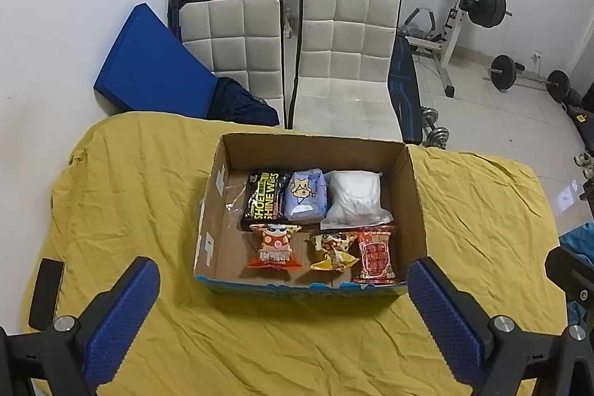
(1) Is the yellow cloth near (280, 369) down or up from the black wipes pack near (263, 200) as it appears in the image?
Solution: down
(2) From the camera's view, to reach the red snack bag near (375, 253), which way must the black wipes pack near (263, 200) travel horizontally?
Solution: right
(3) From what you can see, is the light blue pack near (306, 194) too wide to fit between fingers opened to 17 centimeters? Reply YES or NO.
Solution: NO
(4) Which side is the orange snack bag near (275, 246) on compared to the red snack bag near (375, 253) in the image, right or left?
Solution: left
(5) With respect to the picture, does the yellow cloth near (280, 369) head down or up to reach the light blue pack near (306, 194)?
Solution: up
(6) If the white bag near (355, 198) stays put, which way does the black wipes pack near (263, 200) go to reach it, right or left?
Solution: right
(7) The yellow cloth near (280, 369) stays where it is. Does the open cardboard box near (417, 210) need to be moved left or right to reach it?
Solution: left
